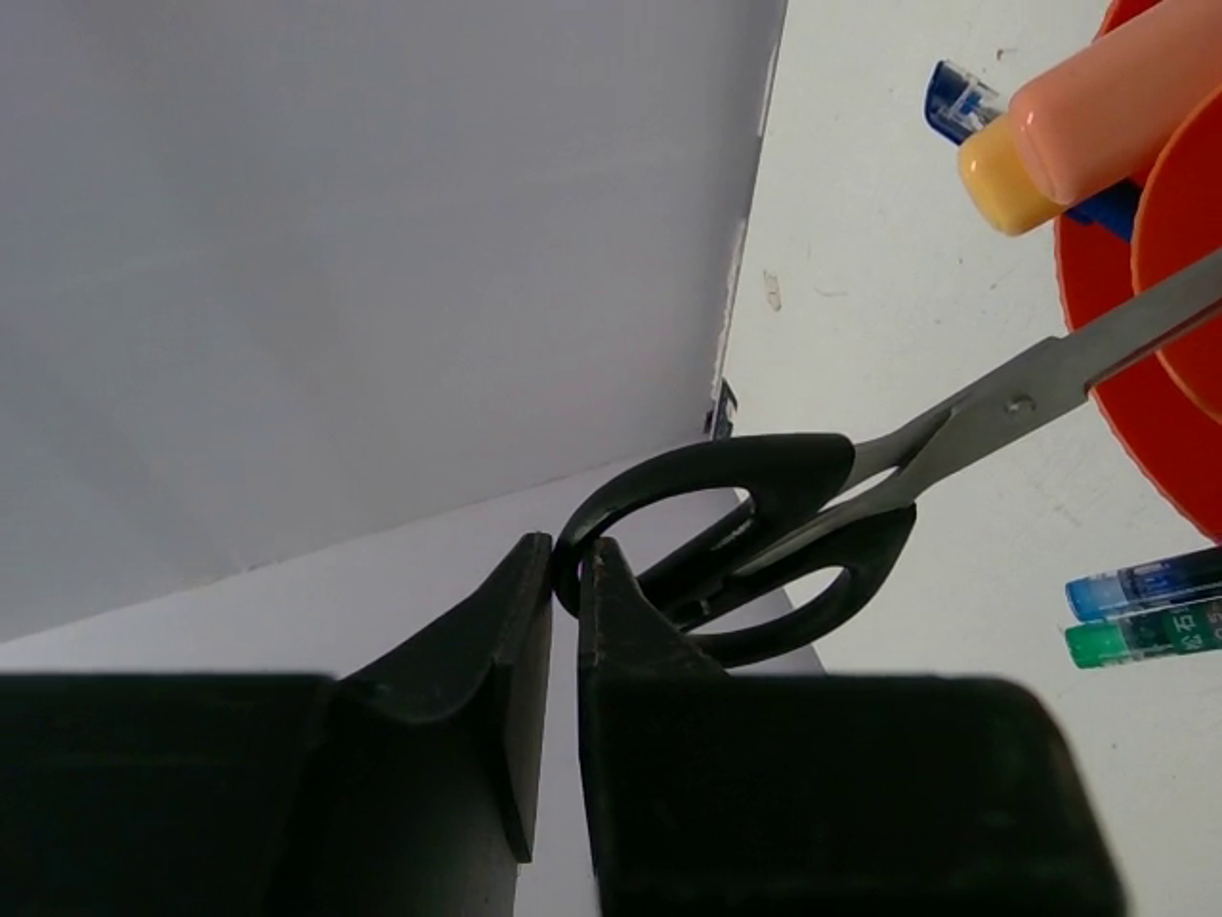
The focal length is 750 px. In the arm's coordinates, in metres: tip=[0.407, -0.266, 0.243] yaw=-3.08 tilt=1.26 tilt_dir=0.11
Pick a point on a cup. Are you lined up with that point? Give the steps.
Cup: at (1144, 384)
Where the gripper would land if it went straight down: (1122, 398)
Gap right in the picture ≈ 0.000 m
Gap up in the picture ≈ 0.004 m
Picture right, in the arm's axes = (cos(yaw), sin(yaw)) = (cos(-3.08), sin(-3.08)) = (-0.998, -0.062)
Picture up, in the arm's axes = (-sin(yaw), cos(yaw)) = (0.062, -0.998)
Move = gap right · picture right + gap up · picture up = 0.000 · (-0.998, -0.062) + 0.004 · (0.062, -0.998) = (0.000, -0.004) m
Target = tip + move = (0.407, -0.266) + (0.000, -0.004) = (0.407, -0.270) m
Distance to move = √(0.000² + (-0.004)²) = 0.004 m
Lined up (within 0.02 m)? 0.004 < 0.02, so yes
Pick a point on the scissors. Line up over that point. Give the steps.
Scissors: at (762, 524)
Where the gripper would land if it went straight down: (1122, 398)
Gap right in the picture ≈ 0.011 m, after correcting for the viewing angle (in raw pixels, the point is left of the landing spot)
Gap up in the picture ≈ 0.009 m, after correcting for the viewing angle (in raw pixels, the point is below the landing spot)
Picture right, in the arm's axes = (cos(yaw), sin(yaw)) = (cos(-3.08), sin(-3.08)) = (-0.998, -0.062)
Picture up, in the arm's axes = (-sin(yaw), cos(yaw)) = (0.062, -0.998)
Move = gap right · picture right + gap up · picture up = 0.011 · (-0.998, -0.062) + 0.009 · (0.062, -0.998) = (-0.010, -0.010) m
Target = tip + move = (0.407, -0.266) + (-0.010, -0.010) = (0.397, -0.276) m
Distance to move = √((-0.010)² + (-0.010)²) = 0.014 m
Lined up already (within 0.02 m)? 0.014 < 0.02, so yes
